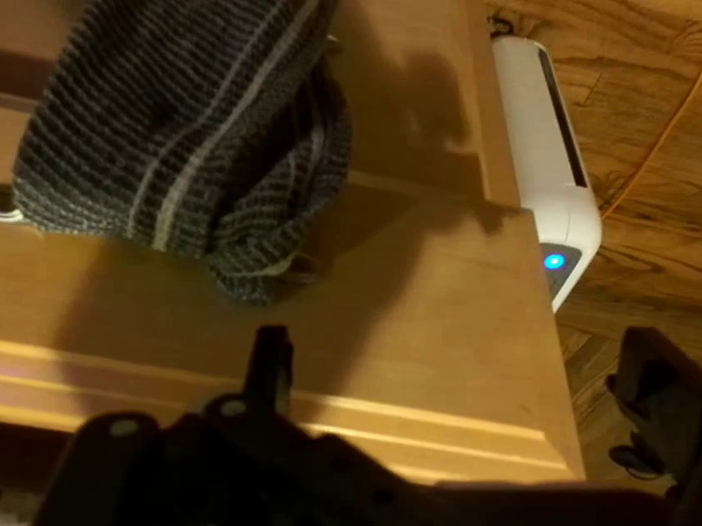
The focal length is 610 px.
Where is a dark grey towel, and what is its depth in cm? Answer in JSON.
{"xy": [181, 124], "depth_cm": 20.6}
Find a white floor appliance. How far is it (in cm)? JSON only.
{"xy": [549, 141], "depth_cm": 73.3}
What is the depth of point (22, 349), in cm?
18.7
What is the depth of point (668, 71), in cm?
98.1
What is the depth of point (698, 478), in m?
0.09
